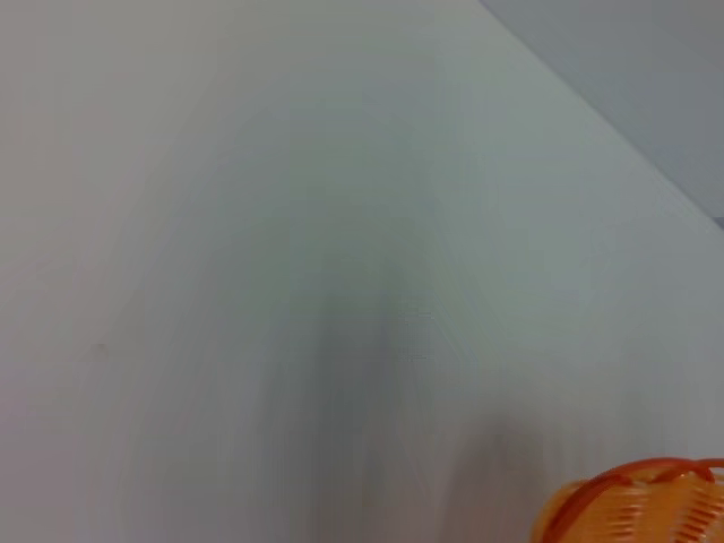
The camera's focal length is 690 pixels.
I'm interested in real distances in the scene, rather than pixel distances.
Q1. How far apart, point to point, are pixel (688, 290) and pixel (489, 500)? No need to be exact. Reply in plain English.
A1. Roughly 235 mm.

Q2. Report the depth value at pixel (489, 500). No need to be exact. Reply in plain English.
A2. It's roughly 243 mm from the lens.

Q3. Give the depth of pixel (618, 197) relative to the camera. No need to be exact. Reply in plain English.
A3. Its depth is about 378 mm.

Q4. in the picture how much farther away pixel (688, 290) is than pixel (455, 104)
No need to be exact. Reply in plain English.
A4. 114 mm, approximately.

